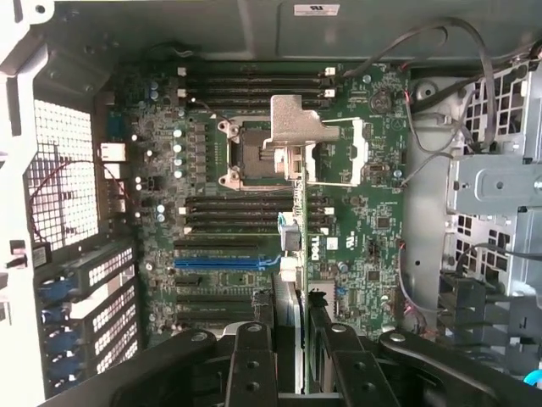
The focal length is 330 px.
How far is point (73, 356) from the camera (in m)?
0.255
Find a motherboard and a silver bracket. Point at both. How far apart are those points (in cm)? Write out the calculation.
Motherboard: at (213, 195), depth ≈ 35.0 cm
Silver bracket: at (488, 184), depth ≈ 26.8 cm
Difference across the image ≈ 23.6 cm
Depth difference = 35.0 - 26.8 = 8.2 cm
Straight-line distance = sqrt(difference across the image^2 + depth difference^2) = sqrt(23.6^2 + 8.2^2) = 25.0 cm
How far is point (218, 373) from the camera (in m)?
0.098
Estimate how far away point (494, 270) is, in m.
0.302
